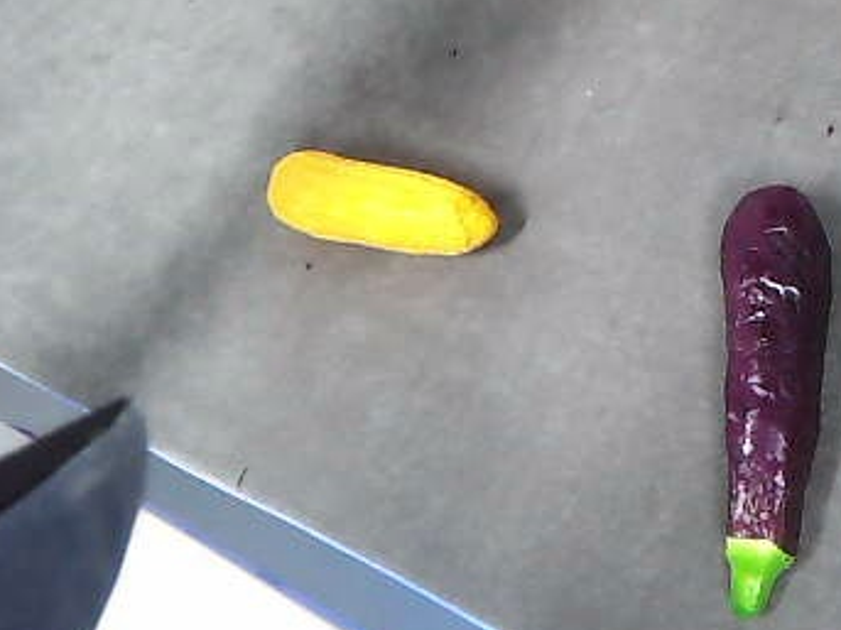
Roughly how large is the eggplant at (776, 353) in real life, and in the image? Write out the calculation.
Physical size ≈ 15.5 cm
Opposite edges: (776, 185), (776, 579)
Apparent size = 579 − 185 = 394 px
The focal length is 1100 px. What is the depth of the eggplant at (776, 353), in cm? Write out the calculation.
Distance = focal length × physical size / apparent size = 1100 × 15.5 / 394 = 43.3 cm
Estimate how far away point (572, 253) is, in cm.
52.3
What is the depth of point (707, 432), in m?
0.462
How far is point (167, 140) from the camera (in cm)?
67.0
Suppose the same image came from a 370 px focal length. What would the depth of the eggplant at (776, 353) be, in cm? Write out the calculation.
Distance = focal length × physical size / apparent size = 370 × 15.5 / 394 = 14.6 cm
